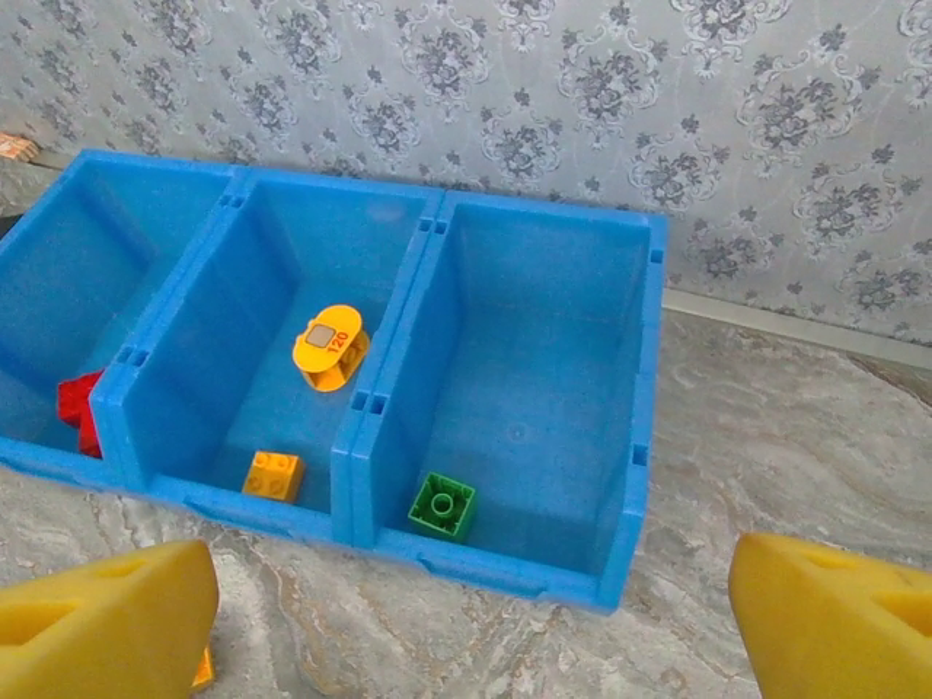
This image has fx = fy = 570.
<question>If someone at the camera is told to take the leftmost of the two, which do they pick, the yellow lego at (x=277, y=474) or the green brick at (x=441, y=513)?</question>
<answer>The yellow lego.</answer>
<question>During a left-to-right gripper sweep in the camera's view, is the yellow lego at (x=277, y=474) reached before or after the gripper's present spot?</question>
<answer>Before.</answer>
